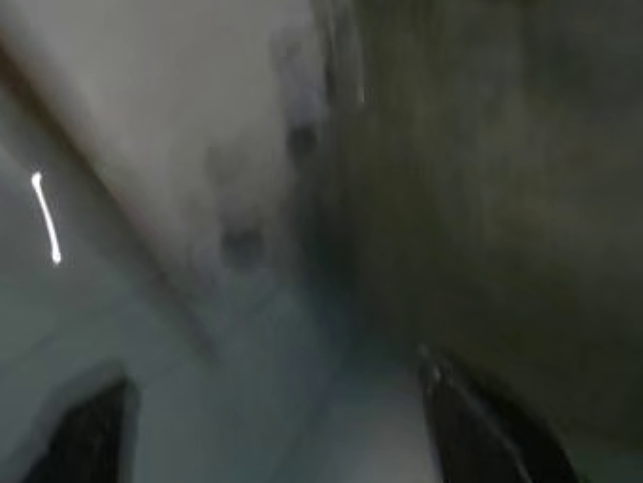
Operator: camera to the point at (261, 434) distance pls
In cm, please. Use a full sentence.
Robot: The estimated depth of the point at (261, 434) from the camera is 83.2 centimetres.
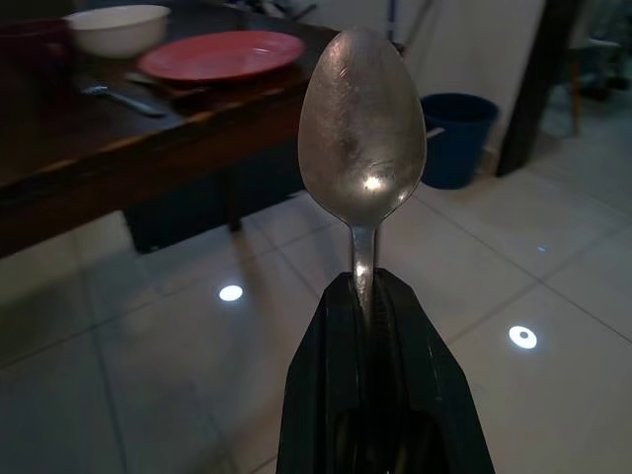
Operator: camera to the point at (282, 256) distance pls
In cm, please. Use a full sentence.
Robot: The estimated depth of the point at (282, 256) from the camera is 118.8 centimetres.
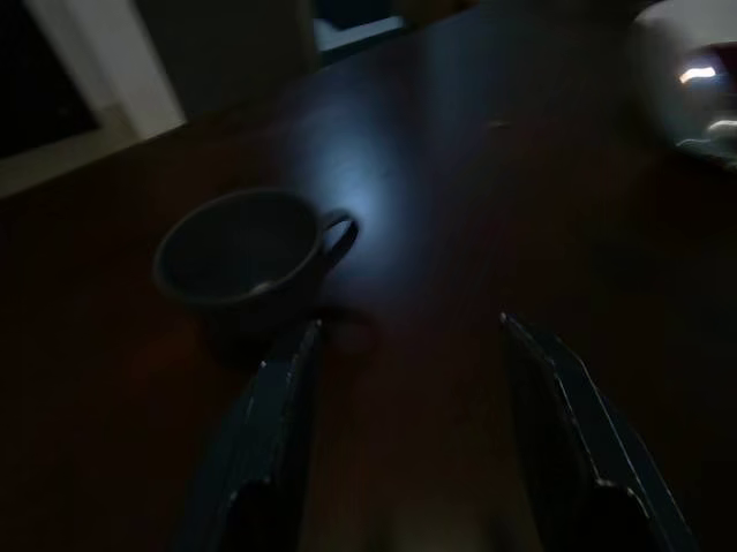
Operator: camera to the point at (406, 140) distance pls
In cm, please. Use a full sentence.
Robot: The estimated depth of the point at (406, 140) from the camera is 44.8 centimetres.
